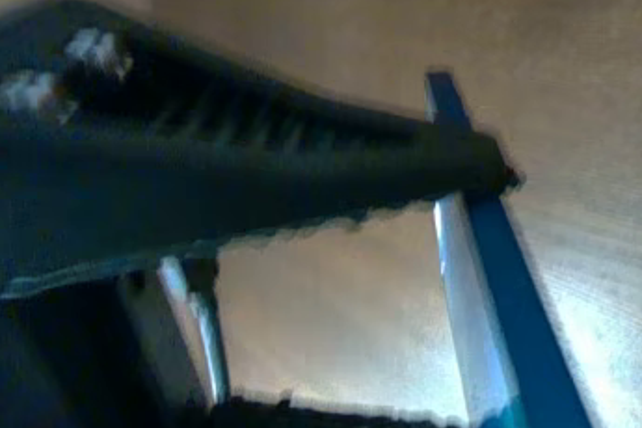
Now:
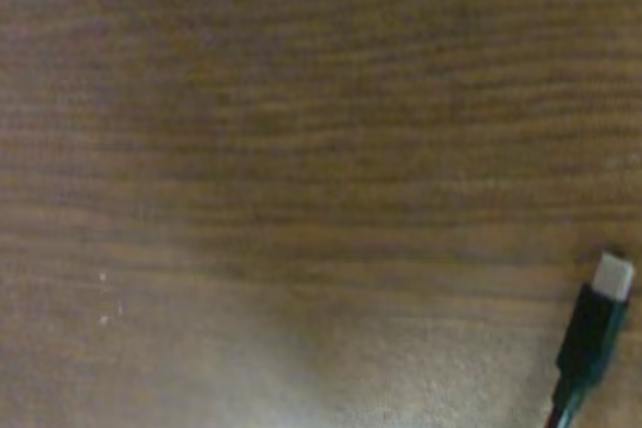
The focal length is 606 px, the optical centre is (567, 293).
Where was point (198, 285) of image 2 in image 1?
out of view
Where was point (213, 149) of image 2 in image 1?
out of view
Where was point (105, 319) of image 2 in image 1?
out of view
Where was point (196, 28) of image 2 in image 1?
out of view
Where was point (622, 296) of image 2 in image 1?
out of view
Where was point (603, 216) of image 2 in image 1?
out of view
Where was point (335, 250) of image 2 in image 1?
out of view
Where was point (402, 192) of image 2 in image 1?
out of view
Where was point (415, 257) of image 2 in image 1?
out of view
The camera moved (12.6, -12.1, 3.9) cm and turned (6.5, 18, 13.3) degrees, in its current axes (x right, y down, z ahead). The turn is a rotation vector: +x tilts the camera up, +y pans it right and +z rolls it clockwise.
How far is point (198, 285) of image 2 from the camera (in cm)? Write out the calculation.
Same point in image 1: out of view, so can't triangulate
Depth: about 17.3 cm
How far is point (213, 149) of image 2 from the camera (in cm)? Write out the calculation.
Same point in image 1: out of view, so can't triangulate
Depth: about 15.9 cm
